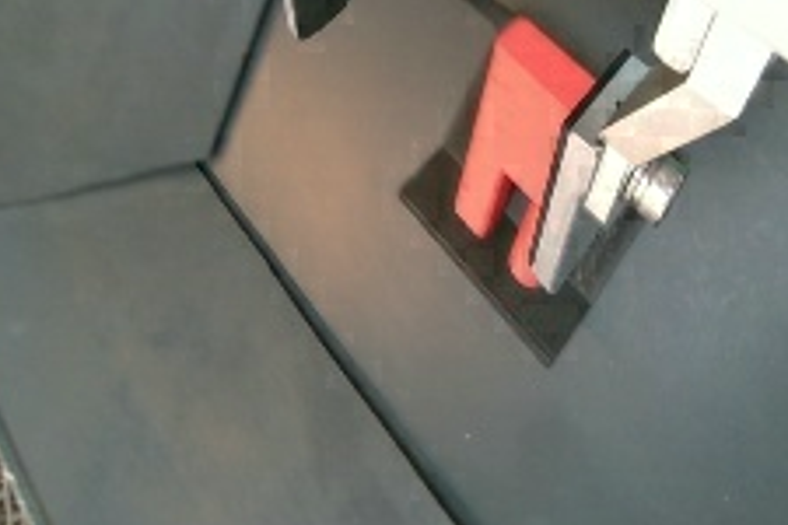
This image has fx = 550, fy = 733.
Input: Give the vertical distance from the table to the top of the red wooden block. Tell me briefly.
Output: Its top is 0.084 m up.
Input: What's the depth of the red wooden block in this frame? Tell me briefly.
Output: Close to 0.250 m.
